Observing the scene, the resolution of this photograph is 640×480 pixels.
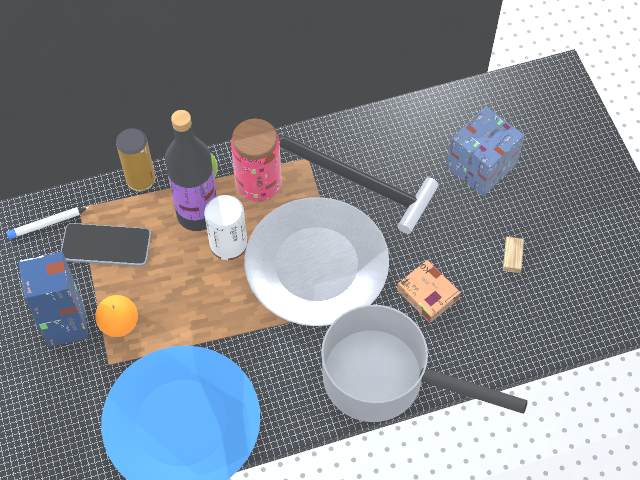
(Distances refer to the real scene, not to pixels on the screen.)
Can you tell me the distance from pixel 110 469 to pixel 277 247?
1.563 ft

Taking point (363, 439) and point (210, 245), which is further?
point (363, 439)

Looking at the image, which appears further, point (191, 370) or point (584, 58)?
point (584, 58)

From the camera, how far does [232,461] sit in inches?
74.40

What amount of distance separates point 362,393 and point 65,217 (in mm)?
615

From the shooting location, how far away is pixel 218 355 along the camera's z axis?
197.1 cm

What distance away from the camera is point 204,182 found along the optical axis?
197.4 centimetres

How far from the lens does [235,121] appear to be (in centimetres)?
272.2

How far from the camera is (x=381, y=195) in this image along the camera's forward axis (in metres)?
2.130

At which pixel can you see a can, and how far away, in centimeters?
(135, 159), 204.3 centimeters

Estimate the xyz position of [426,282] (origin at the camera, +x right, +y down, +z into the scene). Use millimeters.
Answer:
(182, 73, 2028)

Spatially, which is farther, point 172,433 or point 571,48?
point 571,48

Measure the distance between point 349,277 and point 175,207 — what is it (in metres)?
0.327

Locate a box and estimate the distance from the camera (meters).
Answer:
(484, 150), 2.070 meters

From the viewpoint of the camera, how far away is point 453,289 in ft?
6.634

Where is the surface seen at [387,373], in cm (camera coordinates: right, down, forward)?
(11.2, 22.2, 197.4)

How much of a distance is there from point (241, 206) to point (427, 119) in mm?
440

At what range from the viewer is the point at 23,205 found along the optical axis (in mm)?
2128

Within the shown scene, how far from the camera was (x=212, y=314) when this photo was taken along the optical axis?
202.6 centimetres
